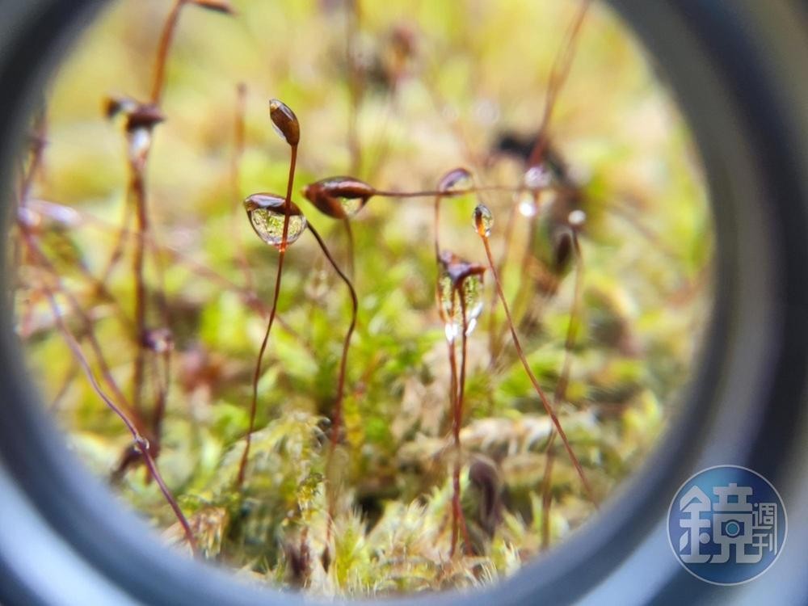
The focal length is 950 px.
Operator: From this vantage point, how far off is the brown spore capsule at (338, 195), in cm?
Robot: approx. 3.3 centimeters
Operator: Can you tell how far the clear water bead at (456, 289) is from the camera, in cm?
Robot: approx. 3.3 centimeters
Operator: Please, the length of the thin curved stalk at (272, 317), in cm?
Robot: approx. 1.2 centimeters
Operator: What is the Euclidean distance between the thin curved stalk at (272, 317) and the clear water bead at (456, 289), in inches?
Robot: approx. 0.3 inches
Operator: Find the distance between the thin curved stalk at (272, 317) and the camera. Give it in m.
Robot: approx. 0.034 meters
